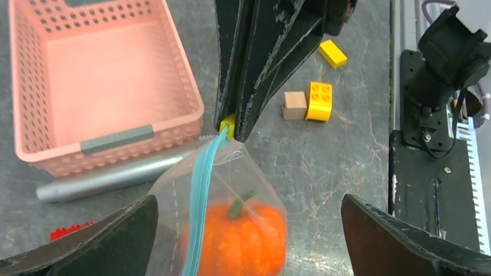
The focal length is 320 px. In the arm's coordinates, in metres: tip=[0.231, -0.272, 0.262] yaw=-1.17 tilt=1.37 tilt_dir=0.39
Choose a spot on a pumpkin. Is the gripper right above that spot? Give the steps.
Pumpkin: pixel (244, 241)
Going straight down, the gripper lands at: (247, 244)
Error right in the image ≈ -0.001 m
Error up in the image ≈ 0.002 m
Image right, in the arm's axes = (cos(yaw), sin(yaw)) = (cos(-1.17), sin(-1.17)) = (0.390, -0.921)
Image up, in the arm's axes = (-sin(yaw), cos(yaw)) = (0.921, 0.390)
Move = error right × image right + error up × image up = -0.001 × (0.390, -0.921) + 0.002 × (0.921, 0.390) = (0.001, 0.002) m
Target = tip + move = (0.231, -0.272) + (0.001, 0.002) = (0.232, -0.270) m
Distance to move = √(0.001² + 0.002²) = 0.002 m
Lined up (within 0.02 m)? 0.002 < 0.02, so yes
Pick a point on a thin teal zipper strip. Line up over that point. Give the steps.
Thin teal zipper strip: pixel (203, 165)
Going straight down, the gripper lands at: (247, 244)
Error right in the image ≈ -0.022 m
Error up in the image ≈ 0.021 m
Image right, in the arm's axes = (cos(yaw), sin(yaw)) = (cos(-1.17), sin(-1.17)) = (0.390, -0.921)
Image up, in the arm's axes = (-sin(yaw), cos(yaw)) = (0.921, 0.390)
Move = error right × image right + error up × image up = -0.022 × (0.390, -0.921) + 0.021 × (0.921, 0.390) = (0.011, 0.028) m
Target = tip + move = (0.231, -0.272) + (0.011, 0.028) = (0.242, -0.244) m
Distance to move = √(0.011² + 0.028²) = 0.030 m
Already lined up (within 0.02 m)? 0.030 ≥ 0.02, so no
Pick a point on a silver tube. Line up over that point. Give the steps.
Silver tube: pixel (75, 187)
Going straight down, the gripper lands at: (247, 244)
Error right in the image ≈ -0.209 m
Error up in the image ≈ 0.104 m
Image right, in the arm's axes = (cos(yaw), sin(yaw)) = (cos(-1.17), sin(-1.17)) = (0.390, -0.921)
Image up, in the arm's axes = (-sin(yaw), cos(yaw)) = (0.921, 0.390)
Move = error right × image right + error up × image up = -0.209 × (0.390, -0.921) + 0.104 × (0.921, 0.390) = (0.014, 0.233) m
Target = tip + move = (0.231, -0.272) + (0.014, 0.233) = (0.245, -0.039) m
Distance to move = √(0.014² + 0.233²) = 0.233 m
Already lined up (within 0.02 m)? 0.233 ≥ 0.02, so no
